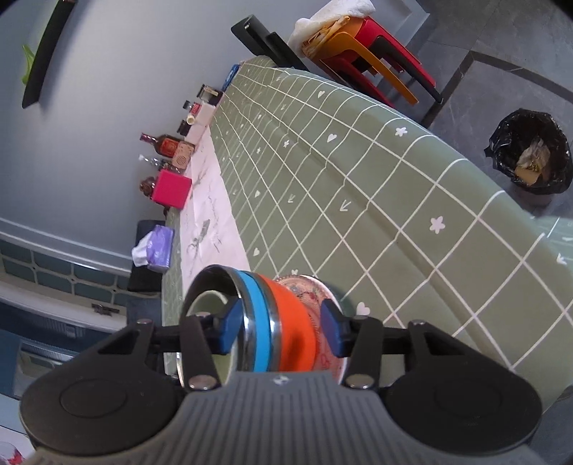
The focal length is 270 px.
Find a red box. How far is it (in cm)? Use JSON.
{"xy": [172, 189], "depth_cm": 89.8}
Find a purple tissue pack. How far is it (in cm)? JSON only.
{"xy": [160, 241], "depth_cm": 90.9}
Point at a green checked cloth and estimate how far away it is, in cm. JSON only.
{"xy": [343, 192], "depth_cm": 28.5}
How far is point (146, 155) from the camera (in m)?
1.126
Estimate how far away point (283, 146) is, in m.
0.425
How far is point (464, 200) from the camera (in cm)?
16.9
